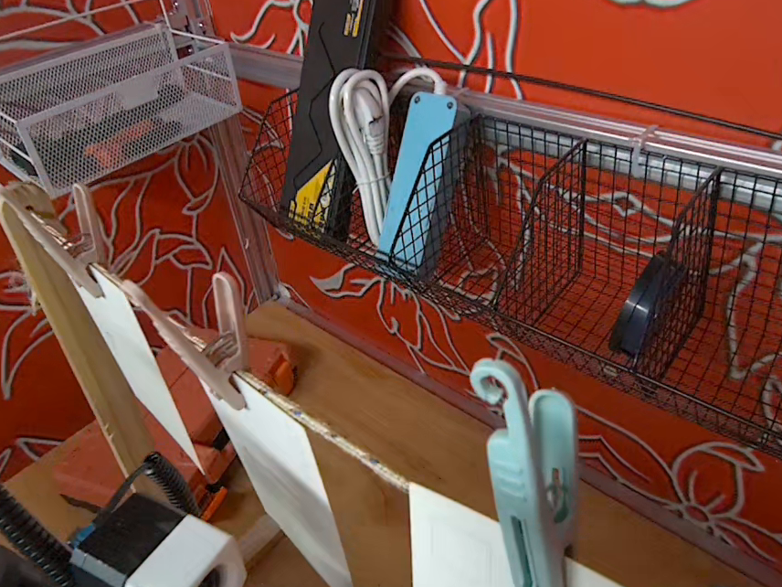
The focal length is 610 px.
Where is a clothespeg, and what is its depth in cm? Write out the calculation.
Position in the image: (534, 446)
Endpoints: (496, 497), (575, 482)
Size in the image = √((575 − 496)² + (497 − 482)²) = 80 px
Real size ≈ 2.2 cm
Distance from the camera = focal length × real size / size in the image = 610 × 2.2 / 80 = 16.8 cm
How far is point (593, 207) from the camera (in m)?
0.58
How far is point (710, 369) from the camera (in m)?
0.58
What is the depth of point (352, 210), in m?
0.64
